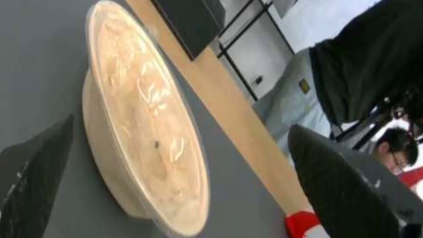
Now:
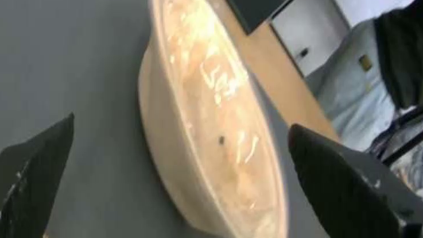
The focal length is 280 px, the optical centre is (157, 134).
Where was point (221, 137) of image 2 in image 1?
[156, 142]
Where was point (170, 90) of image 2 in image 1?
[100, 96]
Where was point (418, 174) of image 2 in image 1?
hidden
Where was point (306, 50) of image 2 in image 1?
[260, 78]
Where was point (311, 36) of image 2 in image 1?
[264, 65]
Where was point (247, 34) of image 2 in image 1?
[191, 59]
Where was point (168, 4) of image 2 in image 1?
[105, 30]
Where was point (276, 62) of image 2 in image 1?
[221, 85]
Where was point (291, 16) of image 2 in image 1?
[244, 48]
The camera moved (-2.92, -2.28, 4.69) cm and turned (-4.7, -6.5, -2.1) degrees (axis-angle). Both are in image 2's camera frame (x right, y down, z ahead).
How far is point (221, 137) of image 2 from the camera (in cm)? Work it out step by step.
In image 1: (156, 142)
Lens distortion: small
Without the rotation = (156, 142) rotated by (4.7, 6.5, 2.1) degrees = (188, 120)
Shift in x = 188 - 221 = -33 px
Pixels from centre = 188 - 157 = 31 px
Depth = (focal length · move right - pixels from centre · move ahead) / shift = (280 · (-2.92) - 31 · 4.69) / (-33) = (-817.6 - 145.39) / (-33) = -962.99 / (-33) = 29.2 cm
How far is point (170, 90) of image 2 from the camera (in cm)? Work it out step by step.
In image 1: (100, 96)
Lens distortion: small, but non-square pixels can throw off triangulation
Estimated depth ≈ 19.6 cm
